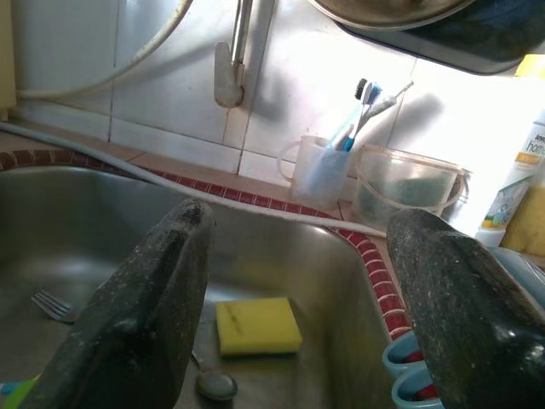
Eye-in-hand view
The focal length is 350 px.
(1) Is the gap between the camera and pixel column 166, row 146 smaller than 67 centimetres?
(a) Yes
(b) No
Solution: (a)
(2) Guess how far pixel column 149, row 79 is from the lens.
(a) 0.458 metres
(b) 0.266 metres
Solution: (a)
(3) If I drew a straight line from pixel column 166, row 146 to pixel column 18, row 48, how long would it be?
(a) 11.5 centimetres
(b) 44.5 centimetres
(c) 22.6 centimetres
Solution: (c)
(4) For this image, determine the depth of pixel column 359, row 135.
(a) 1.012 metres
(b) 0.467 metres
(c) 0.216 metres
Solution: (b)
